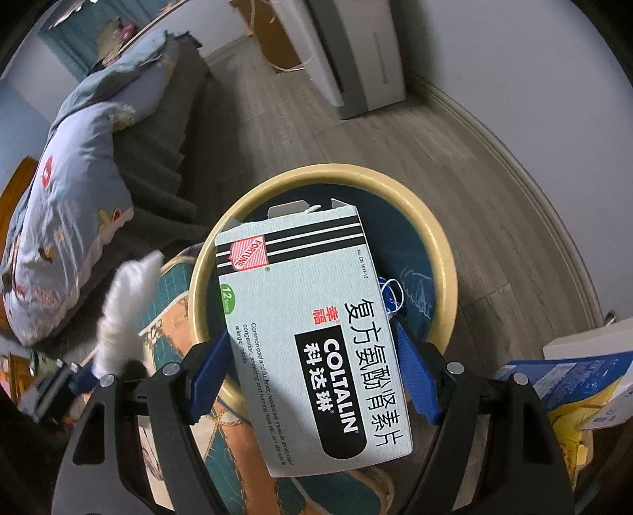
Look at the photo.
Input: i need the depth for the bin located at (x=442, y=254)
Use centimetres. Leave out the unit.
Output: 17.1
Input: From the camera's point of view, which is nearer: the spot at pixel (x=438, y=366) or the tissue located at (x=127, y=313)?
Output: spot at pixel (x=438, y=366)
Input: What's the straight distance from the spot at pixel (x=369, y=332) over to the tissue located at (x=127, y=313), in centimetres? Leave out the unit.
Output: 13.4
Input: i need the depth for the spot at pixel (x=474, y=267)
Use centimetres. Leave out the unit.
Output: 39.2
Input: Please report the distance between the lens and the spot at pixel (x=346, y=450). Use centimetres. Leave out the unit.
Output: 8.3
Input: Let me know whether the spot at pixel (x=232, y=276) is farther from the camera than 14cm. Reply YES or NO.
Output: NO
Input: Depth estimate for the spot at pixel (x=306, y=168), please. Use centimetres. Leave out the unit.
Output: 24.9
